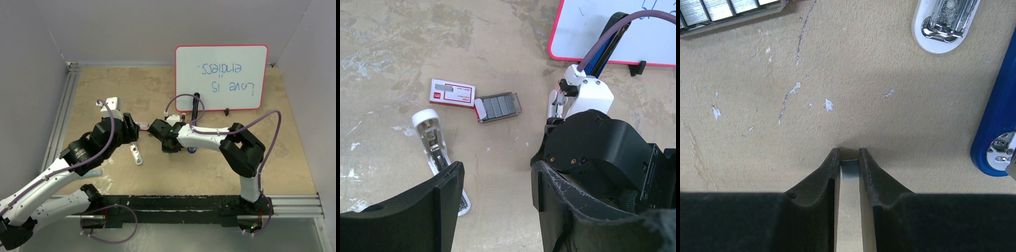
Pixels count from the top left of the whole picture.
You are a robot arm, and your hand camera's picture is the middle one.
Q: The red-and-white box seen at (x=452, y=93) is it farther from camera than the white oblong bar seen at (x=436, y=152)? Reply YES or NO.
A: YES
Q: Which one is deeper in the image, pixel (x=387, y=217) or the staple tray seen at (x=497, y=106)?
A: The staple tray seen at (x=497, y=106)
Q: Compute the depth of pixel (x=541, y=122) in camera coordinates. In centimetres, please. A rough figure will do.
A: 42 cm
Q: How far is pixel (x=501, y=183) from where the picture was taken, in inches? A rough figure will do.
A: 15 in
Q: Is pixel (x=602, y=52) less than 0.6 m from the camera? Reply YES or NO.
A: YES
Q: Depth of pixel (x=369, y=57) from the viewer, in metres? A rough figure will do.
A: 0.34 m
